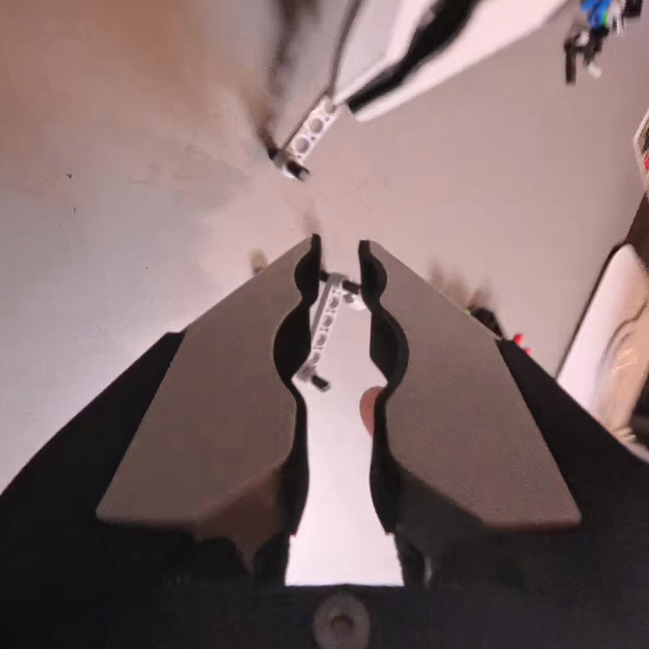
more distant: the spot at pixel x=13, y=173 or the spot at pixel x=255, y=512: spot at pixel x=13, y=173
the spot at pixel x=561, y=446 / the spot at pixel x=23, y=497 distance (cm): 7.7
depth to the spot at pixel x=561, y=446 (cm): 7.3
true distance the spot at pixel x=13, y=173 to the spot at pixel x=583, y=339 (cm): 40.3
